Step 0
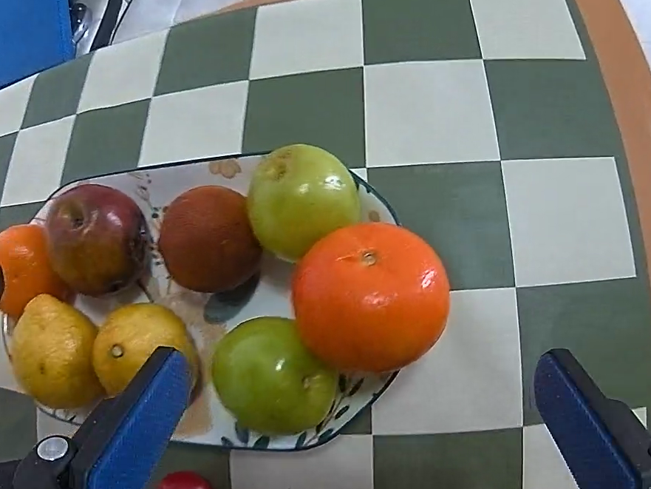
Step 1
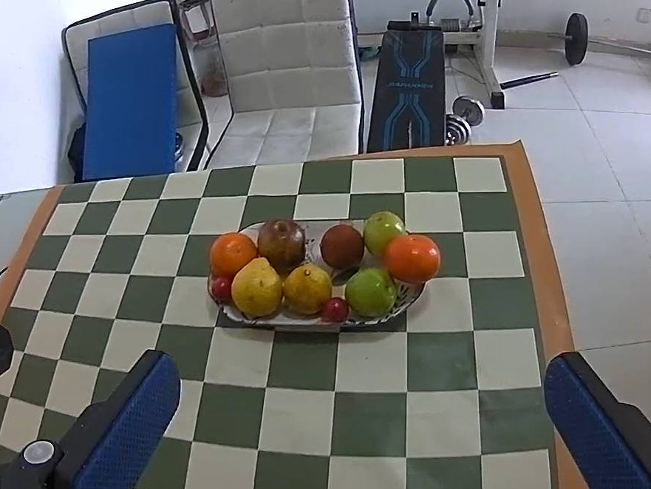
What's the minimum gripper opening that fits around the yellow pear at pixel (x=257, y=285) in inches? 2.5 in
